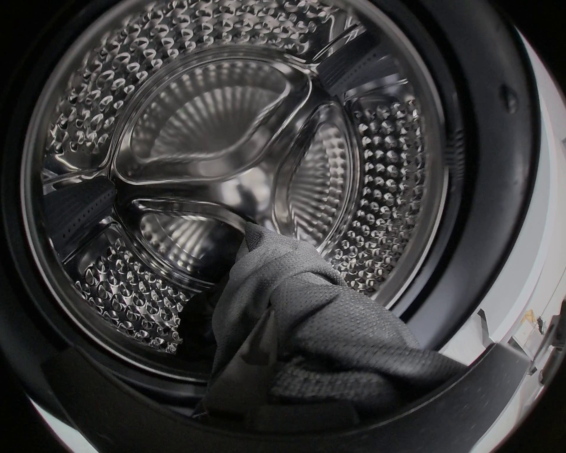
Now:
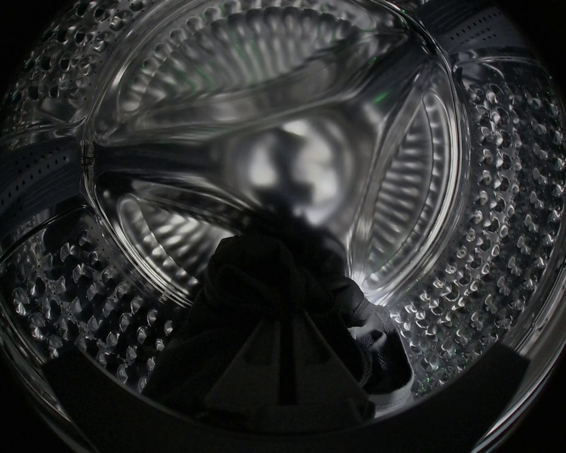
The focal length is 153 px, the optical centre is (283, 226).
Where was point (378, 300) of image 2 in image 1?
[314, 256]
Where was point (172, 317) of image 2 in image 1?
[182, 287]
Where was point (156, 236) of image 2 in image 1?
[169, 234]
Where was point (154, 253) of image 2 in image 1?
[167, 246]
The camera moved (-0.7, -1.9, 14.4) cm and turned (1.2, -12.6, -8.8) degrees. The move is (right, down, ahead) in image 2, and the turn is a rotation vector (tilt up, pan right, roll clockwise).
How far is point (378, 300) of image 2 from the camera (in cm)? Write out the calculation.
In image 1: (314, 256)
Lens distortion: too large to triangulate
Estimated depth ~ 21.1 cm
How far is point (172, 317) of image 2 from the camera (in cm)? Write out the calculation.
In image 1: (182, 287)
Lens distortion: too large to triangulate
Estimated depth ~ 16.5 cm
